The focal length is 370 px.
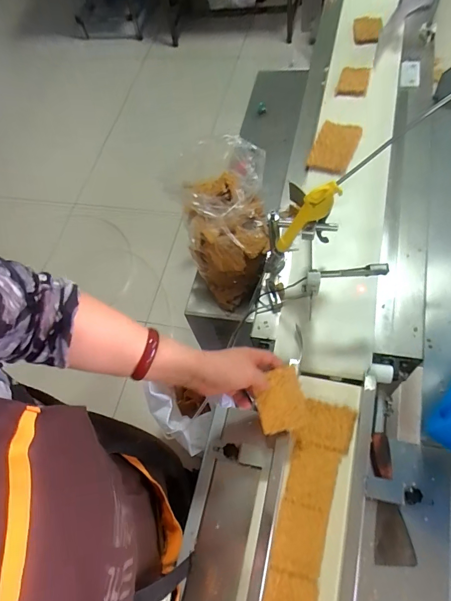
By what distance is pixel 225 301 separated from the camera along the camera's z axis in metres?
0.819

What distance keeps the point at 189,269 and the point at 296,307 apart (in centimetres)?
87.6

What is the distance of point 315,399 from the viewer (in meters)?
0.576

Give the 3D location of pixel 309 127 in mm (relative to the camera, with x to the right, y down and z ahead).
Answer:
(213, -422, 1022)

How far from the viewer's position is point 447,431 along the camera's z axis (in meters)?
0.421

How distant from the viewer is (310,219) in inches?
24.55

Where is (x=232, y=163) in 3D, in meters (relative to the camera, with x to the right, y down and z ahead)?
(0.014, -0.258, 0.784)

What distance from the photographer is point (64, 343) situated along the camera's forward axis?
0.379 meters

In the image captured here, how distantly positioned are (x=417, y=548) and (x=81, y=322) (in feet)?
1.728

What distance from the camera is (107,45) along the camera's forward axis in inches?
92.32

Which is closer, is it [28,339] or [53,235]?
[28,339]

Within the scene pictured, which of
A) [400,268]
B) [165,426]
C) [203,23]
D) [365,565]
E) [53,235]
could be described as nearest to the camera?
[365,565]

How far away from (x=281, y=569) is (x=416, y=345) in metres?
0.410

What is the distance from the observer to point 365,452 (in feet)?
1.679

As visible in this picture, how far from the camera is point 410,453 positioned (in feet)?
1.682

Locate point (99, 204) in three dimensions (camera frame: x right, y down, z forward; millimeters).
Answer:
(-588, -422, 1829)

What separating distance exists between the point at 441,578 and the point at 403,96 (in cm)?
100.1

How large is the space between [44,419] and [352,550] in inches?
18.38

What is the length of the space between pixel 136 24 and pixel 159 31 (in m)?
0.137

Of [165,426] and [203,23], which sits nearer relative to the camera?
[165,426]

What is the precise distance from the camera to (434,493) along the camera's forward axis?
48.2 cm

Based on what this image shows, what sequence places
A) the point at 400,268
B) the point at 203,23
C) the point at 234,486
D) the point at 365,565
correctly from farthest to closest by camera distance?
the point at 203,23 > the point at 400,268 > the point at 234,486 > the point at 365,565

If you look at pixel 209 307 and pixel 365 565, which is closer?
pixel 365 565
